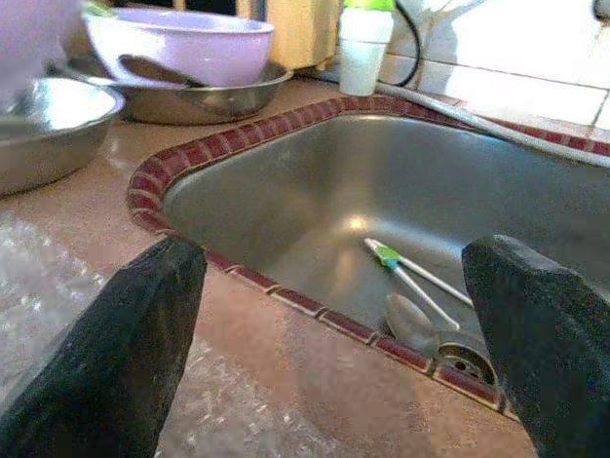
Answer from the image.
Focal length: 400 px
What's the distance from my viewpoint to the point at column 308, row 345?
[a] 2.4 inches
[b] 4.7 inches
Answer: [b]
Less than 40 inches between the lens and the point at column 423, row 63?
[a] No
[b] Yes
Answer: [b]
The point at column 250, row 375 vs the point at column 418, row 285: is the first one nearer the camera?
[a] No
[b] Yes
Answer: [b]
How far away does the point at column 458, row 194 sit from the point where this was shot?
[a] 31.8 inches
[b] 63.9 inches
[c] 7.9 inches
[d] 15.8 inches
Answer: [d]
